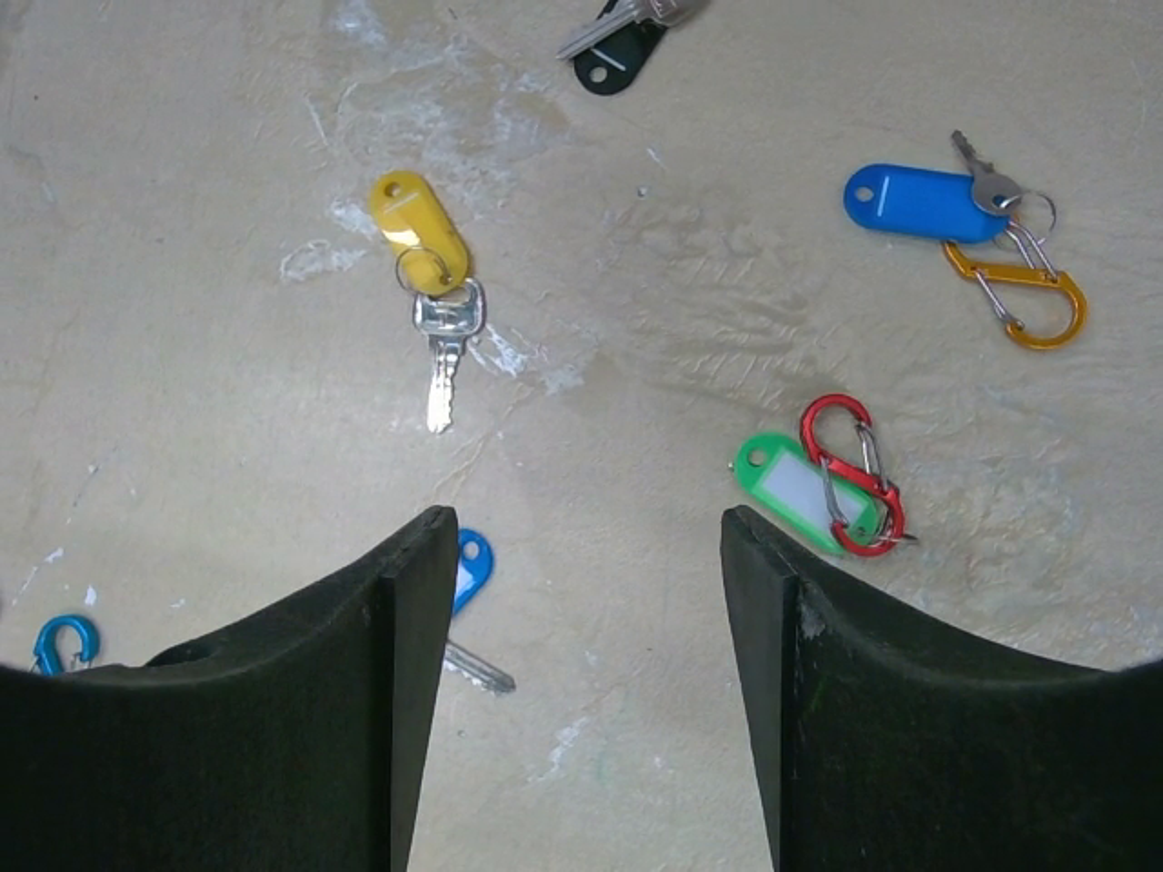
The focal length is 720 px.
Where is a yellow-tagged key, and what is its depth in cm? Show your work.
Pixel: (429, 249)
Edge pixels: (391, 246), (448, 218)
Apparent size = √((448 − 391)² + (246 − 218)²) = 64 px
Real size ≈ 2.2 cm
Distance from the camera = focal length × real size ÷ apparent size = 720 × 2.2 ÷ 64 = 24.8 cm
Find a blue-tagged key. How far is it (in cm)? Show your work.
Pixel: (891, 198)
Edge pixels: (921, 237), (932, 171)
Apparent size = √((932 − 921)² + (237 − 171)²) = 67 px
Real size ≈ 2.1 cm
Distance from the camera = focal length × real size ÷ apparent size = 720 × 2.1 ÷ 67 = 22.6 cm
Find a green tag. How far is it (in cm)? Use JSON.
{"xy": [776, 473], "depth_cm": 22.6}
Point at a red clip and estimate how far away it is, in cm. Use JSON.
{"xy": [869, 480], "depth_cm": 21.8}
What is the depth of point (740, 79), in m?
0.234
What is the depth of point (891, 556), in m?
0.223
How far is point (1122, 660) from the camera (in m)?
0.212
